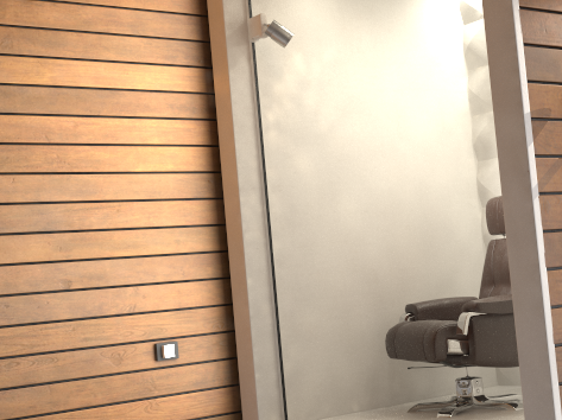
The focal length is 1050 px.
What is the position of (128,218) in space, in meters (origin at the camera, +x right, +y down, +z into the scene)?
(-0.72, 0.04, 5.03)

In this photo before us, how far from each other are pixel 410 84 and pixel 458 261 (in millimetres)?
1044

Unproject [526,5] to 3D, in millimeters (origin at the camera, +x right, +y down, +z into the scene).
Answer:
(882, -735, 3738)

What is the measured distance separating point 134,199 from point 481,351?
179 cm

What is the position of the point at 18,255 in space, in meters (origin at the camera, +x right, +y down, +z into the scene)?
(-1.15, 0.20, 4.70)

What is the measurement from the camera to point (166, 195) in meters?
5.16

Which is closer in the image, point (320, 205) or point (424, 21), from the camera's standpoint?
point (320, 205)

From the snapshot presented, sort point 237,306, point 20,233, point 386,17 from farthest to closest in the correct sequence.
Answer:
point 386,17 > point 237,306 > point 20,233

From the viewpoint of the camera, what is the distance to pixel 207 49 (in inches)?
212

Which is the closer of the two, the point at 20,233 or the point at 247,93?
the point at 20,233

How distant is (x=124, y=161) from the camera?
5046 mm

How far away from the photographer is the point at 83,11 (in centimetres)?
502

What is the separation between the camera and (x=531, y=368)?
3.66m

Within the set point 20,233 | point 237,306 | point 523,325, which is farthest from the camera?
point 237,306

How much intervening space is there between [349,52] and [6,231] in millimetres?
2095

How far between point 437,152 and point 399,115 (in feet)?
1.10

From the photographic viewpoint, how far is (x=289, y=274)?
5.29m

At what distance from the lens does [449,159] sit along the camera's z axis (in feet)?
19.8

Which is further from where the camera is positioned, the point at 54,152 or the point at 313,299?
the point at 313,299

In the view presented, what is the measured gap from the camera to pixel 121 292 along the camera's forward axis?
4.96 m

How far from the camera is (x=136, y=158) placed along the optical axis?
5084 mm

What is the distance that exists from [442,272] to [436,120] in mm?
874

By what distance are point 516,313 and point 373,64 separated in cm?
239
